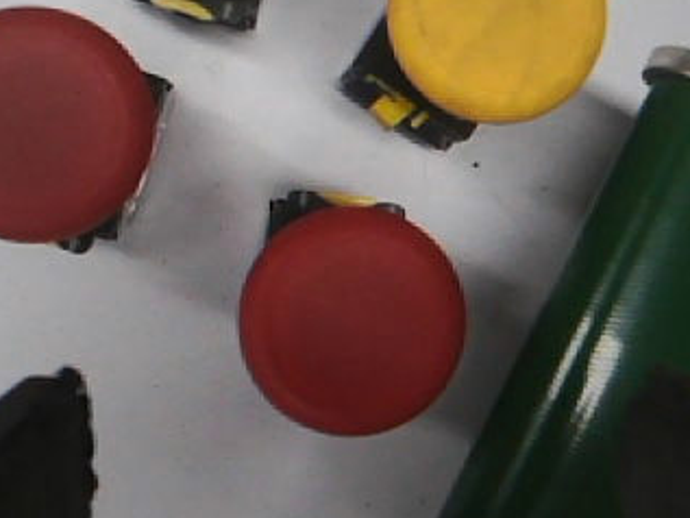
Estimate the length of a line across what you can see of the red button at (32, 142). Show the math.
Real size ≈ 3.7 cm
Opposite edges: (32, 9), (32, 240)
Size in the image = 240 - 9 = 231 px
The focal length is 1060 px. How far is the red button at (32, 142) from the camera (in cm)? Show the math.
Distance from the camera = focal length × real size / size in the image = 1060 × 3.7 / 231 = 17.0 cm
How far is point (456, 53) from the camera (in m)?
0.180
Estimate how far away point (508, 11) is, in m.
0.181
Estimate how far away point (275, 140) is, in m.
0.250
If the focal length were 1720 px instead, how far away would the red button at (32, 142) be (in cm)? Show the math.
Distance from the camera = focal length × real size / size in the image = 1720 × 3.7 / 231 = 27.5 cm
